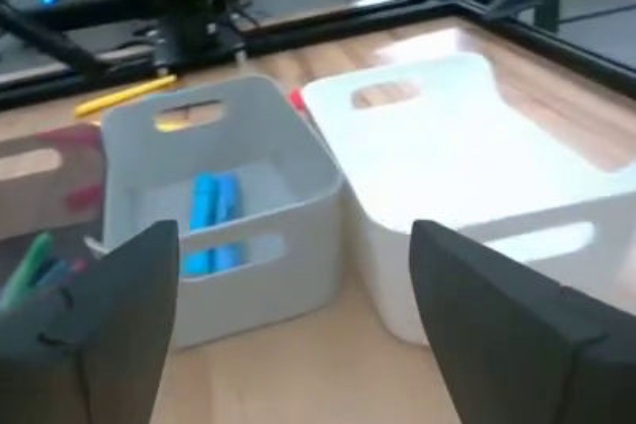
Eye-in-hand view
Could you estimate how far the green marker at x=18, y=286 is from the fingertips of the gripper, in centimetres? about 27.7 cm
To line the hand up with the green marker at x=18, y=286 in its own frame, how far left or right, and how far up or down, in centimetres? left 15.9 cm, down 13.8 cm
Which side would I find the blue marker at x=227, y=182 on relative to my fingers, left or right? left
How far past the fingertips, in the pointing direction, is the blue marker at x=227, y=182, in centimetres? about 27.0 cm
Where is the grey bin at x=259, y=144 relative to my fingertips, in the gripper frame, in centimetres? left 0.4 cm, down 9.2 cm, forward 32.2 cm
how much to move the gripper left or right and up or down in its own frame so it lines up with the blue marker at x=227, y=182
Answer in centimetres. left 2.9 cm, down 10.5 cm
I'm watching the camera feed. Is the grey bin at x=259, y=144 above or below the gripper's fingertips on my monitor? above
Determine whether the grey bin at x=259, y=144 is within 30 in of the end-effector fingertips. yes
